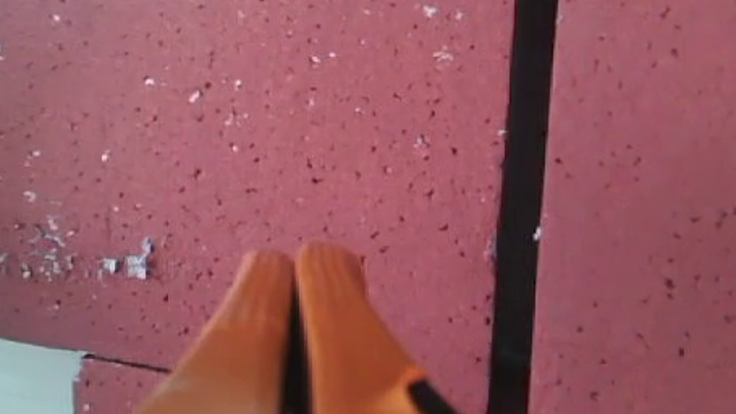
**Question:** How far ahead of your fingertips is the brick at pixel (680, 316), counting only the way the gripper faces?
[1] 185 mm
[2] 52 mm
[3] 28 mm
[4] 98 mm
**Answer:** 2

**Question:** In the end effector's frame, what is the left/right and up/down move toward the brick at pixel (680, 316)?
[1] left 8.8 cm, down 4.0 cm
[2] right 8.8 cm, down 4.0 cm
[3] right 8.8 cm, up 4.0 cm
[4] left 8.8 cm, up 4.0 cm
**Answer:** 2

